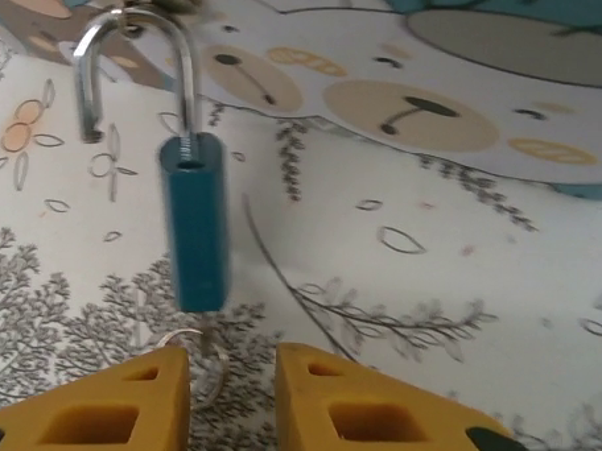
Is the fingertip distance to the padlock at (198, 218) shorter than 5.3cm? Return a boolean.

true

